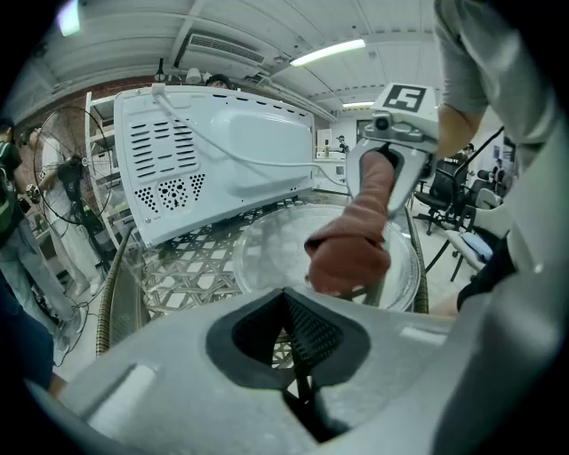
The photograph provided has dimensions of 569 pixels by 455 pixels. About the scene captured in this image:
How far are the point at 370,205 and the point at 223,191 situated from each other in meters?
0.232

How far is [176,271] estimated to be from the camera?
0.535ft

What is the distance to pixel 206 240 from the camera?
0.240m

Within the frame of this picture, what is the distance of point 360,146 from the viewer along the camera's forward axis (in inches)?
6.11

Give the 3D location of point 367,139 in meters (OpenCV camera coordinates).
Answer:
(0.119, -0.121, 0.153)

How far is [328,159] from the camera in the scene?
1181 mm

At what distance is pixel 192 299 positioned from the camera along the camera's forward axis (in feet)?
0.411

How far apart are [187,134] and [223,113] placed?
7.2cm

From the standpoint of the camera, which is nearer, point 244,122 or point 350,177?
point 350,177

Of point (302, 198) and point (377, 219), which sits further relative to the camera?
point (302, 198)

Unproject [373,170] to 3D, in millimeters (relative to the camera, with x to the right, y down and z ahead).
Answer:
(94, -57, 118)

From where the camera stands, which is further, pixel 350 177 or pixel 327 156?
pixel 327 156

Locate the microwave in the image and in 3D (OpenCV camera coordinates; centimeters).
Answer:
[222,160], at (-10.6, -11.4, 21.0)

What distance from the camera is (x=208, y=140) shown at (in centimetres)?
16.5

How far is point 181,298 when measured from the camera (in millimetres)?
125

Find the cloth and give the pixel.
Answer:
(351, 249)

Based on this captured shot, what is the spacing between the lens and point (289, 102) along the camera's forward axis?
2872 mm

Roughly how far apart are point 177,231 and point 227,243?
90 mm

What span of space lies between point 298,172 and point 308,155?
5.9 cm
